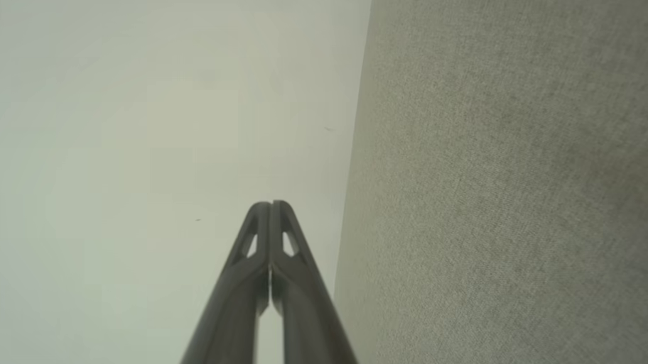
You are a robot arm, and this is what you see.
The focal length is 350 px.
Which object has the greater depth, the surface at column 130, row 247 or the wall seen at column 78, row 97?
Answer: surface at column 130, row 247
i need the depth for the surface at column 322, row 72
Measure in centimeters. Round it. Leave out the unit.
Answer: 56
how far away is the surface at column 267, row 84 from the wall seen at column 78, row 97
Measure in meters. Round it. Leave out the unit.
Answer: 0.30
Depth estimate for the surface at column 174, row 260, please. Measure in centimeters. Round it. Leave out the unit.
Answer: 62
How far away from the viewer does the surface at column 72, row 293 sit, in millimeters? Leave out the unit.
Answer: 601
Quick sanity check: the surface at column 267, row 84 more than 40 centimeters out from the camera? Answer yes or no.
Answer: yes
